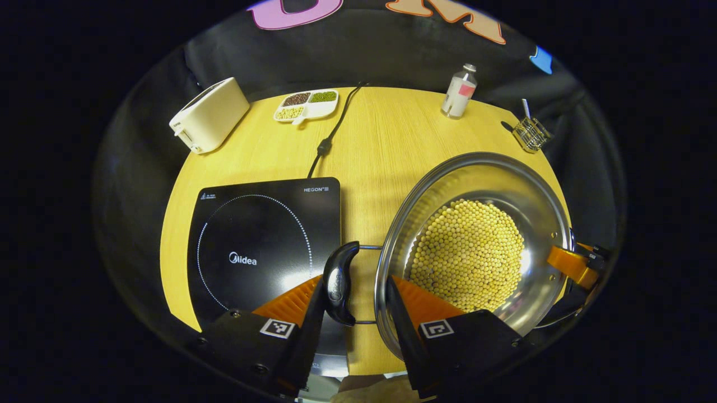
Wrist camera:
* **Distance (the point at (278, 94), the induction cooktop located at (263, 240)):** 556 mm
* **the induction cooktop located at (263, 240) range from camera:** 210 mm
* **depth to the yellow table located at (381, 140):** 335 mm
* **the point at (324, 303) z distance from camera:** 115 mm
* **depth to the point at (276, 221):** 220 mm
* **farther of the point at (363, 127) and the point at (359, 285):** the point at (363, 127)
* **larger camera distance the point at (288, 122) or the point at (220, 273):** the point at (288, 122)
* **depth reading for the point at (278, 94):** 458 mm
